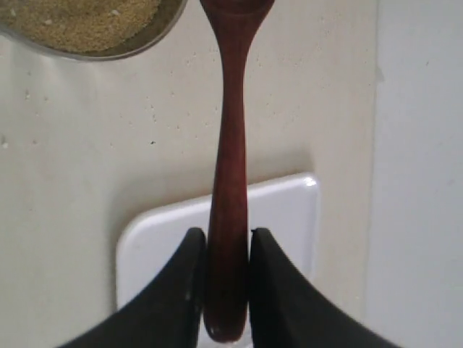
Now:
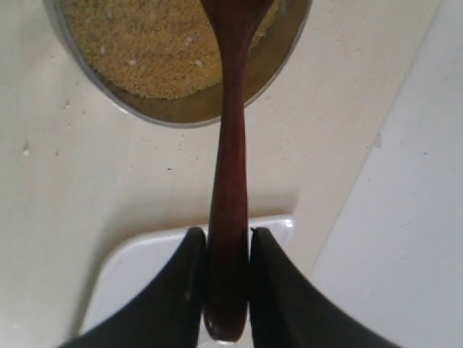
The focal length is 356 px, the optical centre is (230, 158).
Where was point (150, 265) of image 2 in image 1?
[174, 246]
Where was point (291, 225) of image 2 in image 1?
[315, 184]
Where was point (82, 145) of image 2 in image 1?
[56, 130]
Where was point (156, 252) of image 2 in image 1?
[174, 231]
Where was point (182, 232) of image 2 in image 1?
[192, 204]
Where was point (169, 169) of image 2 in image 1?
[152, 142]
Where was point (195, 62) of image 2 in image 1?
[114, 14]
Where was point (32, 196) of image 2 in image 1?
[26, 186]
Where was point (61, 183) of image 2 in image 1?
[49, 170]
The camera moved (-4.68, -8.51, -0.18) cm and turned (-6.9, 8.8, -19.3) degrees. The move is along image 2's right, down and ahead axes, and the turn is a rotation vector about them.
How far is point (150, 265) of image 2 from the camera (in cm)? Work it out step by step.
Match in image 1: (174, 246)
Lens distortion: small
Corrected for the turn = (174, 246) rotated by (6.9, -8.8, 19.3) degrees = (99, 172)
Shift in y = 172 - 265 = -93 px
Pixels from centre = 172 - 158 = 14 px
Depth = (focal length × move down - pixels from centre × move ahead) / shift = (356 × (-8.51) - 14 × (-0.18)) / (-93) = (-3029.56 - (-2.52)) / (-93) = -3027.04 / (-93) = 32.5 cm
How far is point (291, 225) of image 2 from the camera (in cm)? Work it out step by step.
Match in image 1: (315, 184)
Lens distortion: small
Corrected for the turn = (315, 184) rotated by (6.9, -8.8, 19.3) degrees = (254, 159)
Shift in y = 159 - 225 = -66 px
Pixels from centre = 159 - 158 = 1 px
Depth = (focal length × move down - pixels from centre × move ahead) / shift = (356 × (-8.51) - 1 × (-0.18)) / (-66) = (-3029.56 - (-0.18)) / (-66) = -3029.38 / (-66) = 45.9 cm
